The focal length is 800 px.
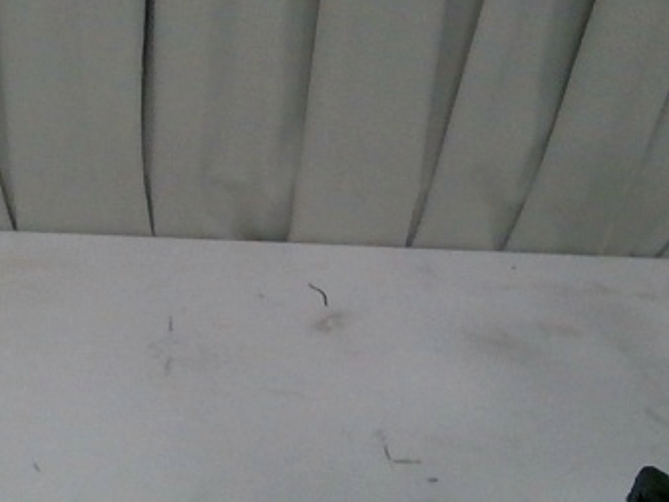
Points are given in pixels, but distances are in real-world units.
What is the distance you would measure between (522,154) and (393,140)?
4.34 inches

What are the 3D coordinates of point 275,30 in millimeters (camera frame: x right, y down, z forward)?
(-44, -161, 591)

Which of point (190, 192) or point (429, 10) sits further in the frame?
point (190, 192)

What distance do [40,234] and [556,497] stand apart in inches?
18.19

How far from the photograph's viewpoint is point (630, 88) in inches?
25.09

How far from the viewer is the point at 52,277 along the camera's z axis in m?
0.61

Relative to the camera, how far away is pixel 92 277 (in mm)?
620

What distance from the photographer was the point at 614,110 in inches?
25.48

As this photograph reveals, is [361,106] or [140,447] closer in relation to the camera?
[140,447]

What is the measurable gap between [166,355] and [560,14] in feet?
1.25

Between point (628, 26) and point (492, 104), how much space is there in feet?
0.34

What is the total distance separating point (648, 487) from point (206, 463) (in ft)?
1.26

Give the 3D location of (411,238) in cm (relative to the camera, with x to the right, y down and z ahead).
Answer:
(6.6, -1.1, 72.0)

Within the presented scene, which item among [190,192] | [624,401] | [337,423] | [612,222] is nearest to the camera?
[337,423]

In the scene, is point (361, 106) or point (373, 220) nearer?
point (361, 106)

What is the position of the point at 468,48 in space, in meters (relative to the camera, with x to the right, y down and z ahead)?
(0.098, -0.150, 0.620)

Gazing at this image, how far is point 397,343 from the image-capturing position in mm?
592

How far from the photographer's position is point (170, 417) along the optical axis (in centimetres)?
48.9

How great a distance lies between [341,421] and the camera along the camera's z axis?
0.51 meters

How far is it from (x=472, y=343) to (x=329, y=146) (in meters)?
0.19

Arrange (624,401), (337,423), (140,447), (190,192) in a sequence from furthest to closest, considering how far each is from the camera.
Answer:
1. (190,192)
2. (624,401)
3. (337,423)
4. (140,447)

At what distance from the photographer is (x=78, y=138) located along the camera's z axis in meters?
0.62

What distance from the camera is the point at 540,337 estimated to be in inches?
24.43
